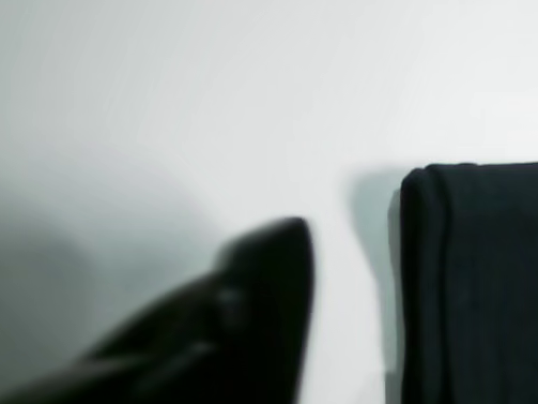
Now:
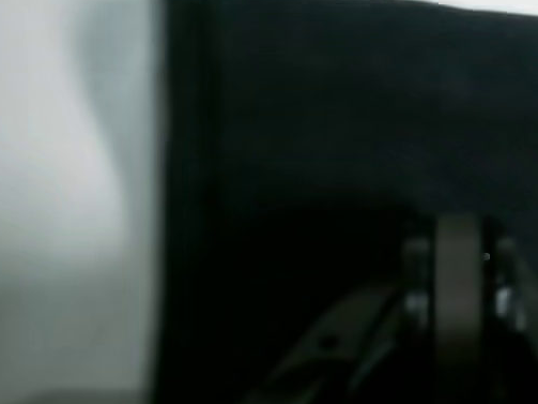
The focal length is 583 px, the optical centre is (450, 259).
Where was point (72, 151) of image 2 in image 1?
[345, 261]
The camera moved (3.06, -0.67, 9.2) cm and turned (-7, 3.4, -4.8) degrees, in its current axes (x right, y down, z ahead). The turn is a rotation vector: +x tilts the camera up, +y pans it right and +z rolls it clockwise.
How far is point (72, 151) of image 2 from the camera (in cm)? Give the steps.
Match in image 1: (345, 261)
Lens distortion: small
Corrected for the turn = (345, 261) rotated by (7, -3.4, 4.8) degrees = (311, 179)
Parallax in x = 311 - 72 = 239 px
Pixels from centre = 311 - 450 = -139 px
Depth = (focal length * move right - pixels from centre * move ahead) / parallax = (583 * 3.06 - (-139) * 9.2) / 239 = (1783.98 - (-1278.8)) / 239 = 3062.78 / 239 = 12.8 cm
